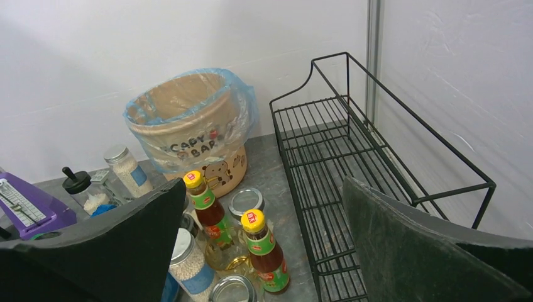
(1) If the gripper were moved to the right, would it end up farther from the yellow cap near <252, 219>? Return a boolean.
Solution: True
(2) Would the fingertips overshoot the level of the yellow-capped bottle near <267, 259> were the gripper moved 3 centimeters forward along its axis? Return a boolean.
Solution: False
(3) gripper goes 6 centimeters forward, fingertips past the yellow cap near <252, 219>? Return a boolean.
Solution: False
